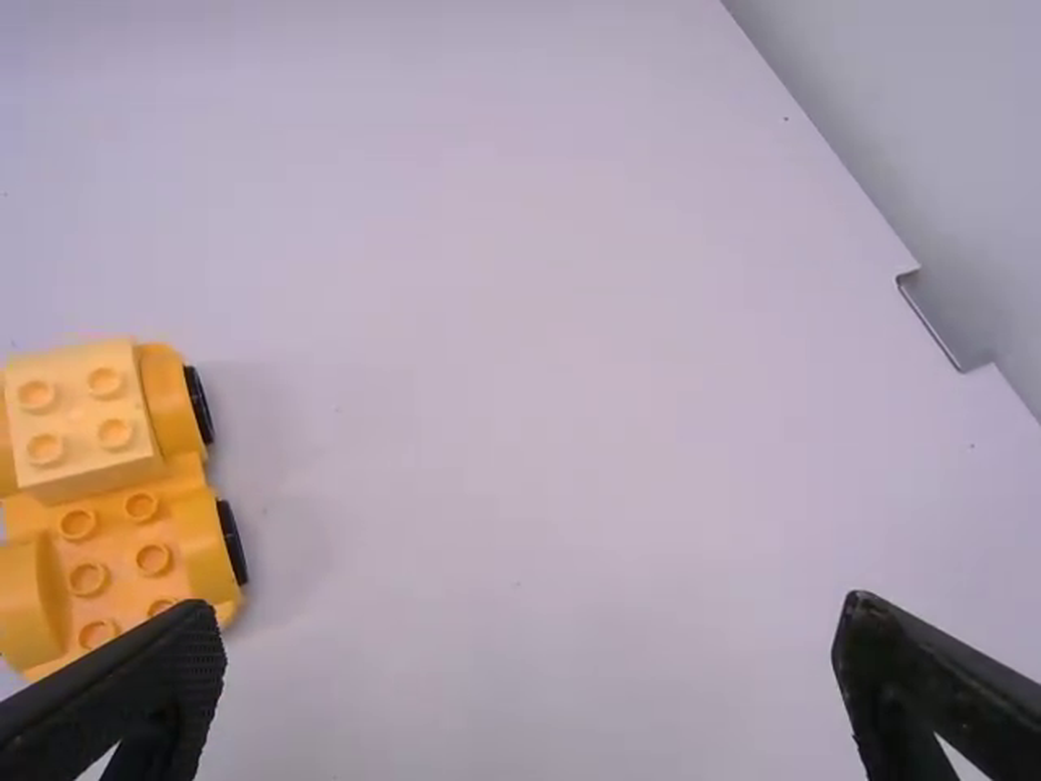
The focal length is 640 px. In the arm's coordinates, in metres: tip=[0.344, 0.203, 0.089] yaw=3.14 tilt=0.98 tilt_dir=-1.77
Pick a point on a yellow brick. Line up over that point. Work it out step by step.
Yellow brick: pixel (77, 414)
Where the gripper would land: (416, 692)
Offset right in the image ≈ -0.103 m
Offset up in the image ≈ 0.065 m
Image right, in the arm's axes = (cos(yaw), sin(yaw)) = (cos(3.14), sin(3.14)) = (-1.000, 0.002)
Image up, in the arm's axes = (-sin(yaw), cos(yaw)) = (-0.002, -1.000)
Move = offset right × image right + offset up × image up = -0.103 × (-1.000, 0.002) + 0.065 × (-0.002, -1.000) = (0.103, -0.065) m
Target = tip + move = (0.344, 0.203) + (0.103, -0.065) = (0.447, 0.138) m
Distance to move = √(0.103² + (-0.065)²) = 0.122 m
Already lined up (within 0.02 m)? 0.122 ≥ 0.02, so no
